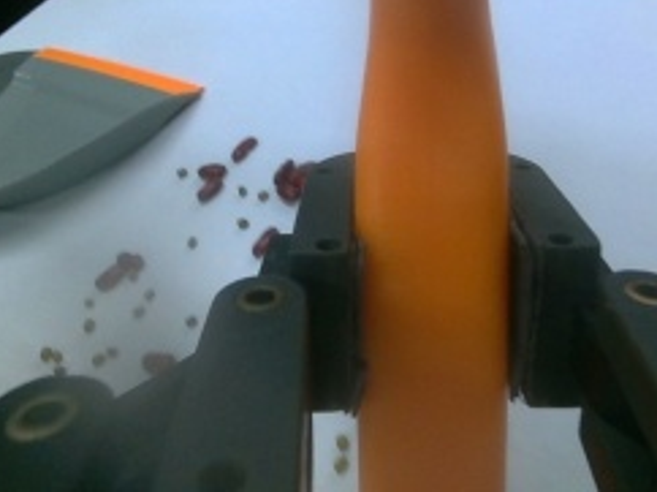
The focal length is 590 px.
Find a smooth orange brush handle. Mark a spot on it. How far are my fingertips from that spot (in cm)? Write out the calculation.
Where the fingertips would meet: at (412, 199), depth ~ 11.2 cm
Smooth orange brush handle: at (433, 207), depth ~ 8.0 cm
Forward = object depth - fingertip depth = 8.0 - 11.2 = -3.2 cm
Right of the fingertips ~ 0.0 cm
Down from the fingertips ~ -0.1 cm
Total distance = sqrt(forward**2 + right**2 + down**2) = sqrt((-3.2)**2 + 0.0**2 + (-0.1)**2) = 3.2 cm
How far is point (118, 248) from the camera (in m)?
0.300
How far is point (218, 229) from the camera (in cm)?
29.1
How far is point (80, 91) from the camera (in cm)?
39.9
